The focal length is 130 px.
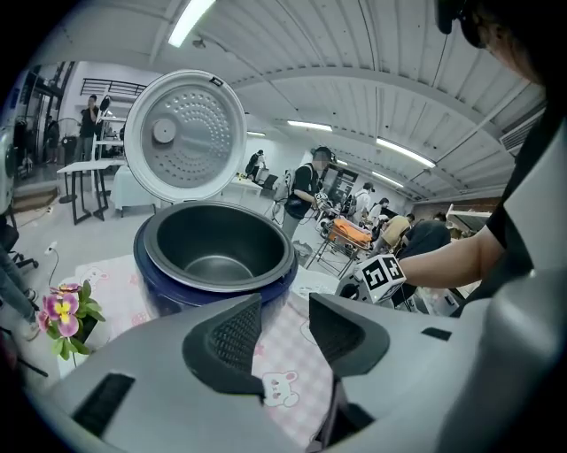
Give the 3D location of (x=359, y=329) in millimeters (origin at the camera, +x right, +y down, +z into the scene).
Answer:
(39, 51, 54)

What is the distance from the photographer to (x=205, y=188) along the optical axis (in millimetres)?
287

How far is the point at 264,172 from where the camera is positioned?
176.71 inches

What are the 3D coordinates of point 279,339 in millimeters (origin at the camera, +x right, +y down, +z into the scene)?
(-7, 272, 279)

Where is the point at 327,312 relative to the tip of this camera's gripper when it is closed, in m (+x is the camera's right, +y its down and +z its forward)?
(0.023, 0.004, -0.028)

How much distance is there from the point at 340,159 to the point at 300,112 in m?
2.290

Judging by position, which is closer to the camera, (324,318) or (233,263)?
(324,318)

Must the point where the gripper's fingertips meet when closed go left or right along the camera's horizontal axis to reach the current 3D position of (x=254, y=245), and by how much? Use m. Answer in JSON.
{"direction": "left", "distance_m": 0.075}

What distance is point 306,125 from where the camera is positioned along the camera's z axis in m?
2.755

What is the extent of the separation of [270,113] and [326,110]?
5.582 feet

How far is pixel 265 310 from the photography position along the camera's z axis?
15.1 cm

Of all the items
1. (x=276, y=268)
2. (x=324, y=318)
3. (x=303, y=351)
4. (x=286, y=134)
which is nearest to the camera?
(x=324, y=318)

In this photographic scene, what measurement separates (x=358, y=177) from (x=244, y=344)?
547.9cm

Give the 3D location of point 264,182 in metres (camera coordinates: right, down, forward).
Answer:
(-0.634, -1.656, 4.547)

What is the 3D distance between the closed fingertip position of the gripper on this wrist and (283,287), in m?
0.062

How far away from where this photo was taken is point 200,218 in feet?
0.868

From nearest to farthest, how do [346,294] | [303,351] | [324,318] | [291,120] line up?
[324,318]
[303,351]
[346,294]
[291,120]

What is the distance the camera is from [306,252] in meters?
1.854

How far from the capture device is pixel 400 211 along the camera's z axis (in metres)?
4.014

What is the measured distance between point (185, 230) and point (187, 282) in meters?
0.174

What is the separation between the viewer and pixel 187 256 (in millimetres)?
260

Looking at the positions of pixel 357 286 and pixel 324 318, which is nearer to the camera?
pixel 324 318

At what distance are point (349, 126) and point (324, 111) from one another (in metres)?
0.757

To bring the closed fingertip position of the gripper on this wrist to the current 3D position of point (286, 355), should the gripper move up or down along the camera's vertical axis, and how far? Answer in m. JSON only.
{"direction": "down", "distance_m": 0.240}

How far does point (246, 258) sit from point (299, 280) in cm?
26.7

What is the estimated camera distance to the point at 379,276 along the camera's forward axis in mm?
228
